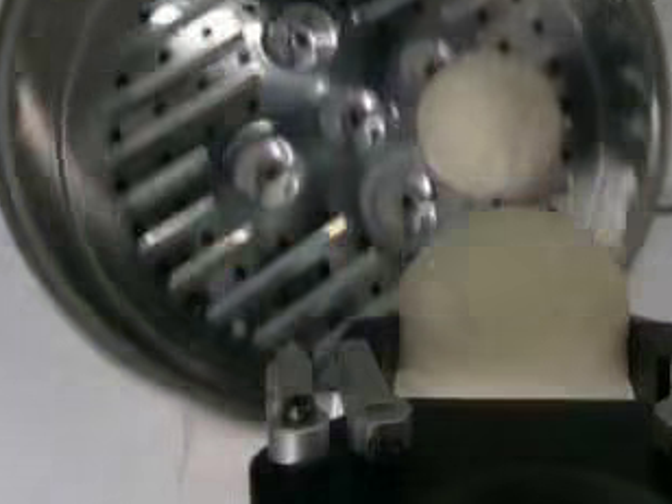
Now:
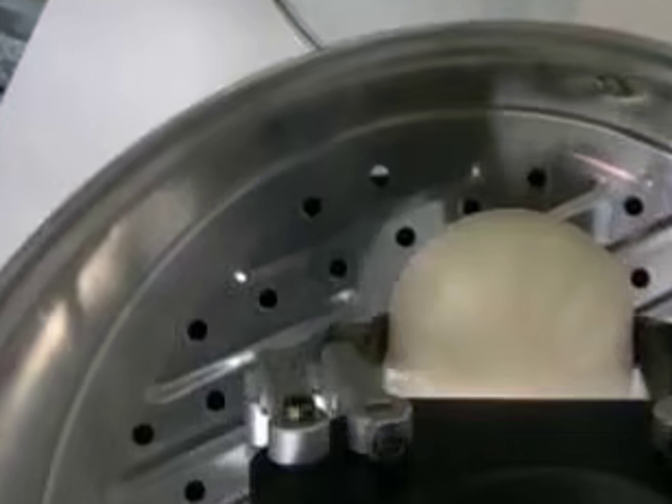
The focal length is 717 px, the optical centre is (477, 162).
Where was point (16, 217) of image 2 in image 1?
out of view
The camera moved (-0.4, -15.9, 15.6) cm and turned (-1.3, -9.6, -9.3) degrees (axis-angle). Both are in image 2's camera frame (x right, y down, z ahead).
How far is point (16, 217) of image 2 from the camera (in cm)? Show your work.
Match in image 1: out of view, so can't triangulate
Depth ≈ 37.9 cm
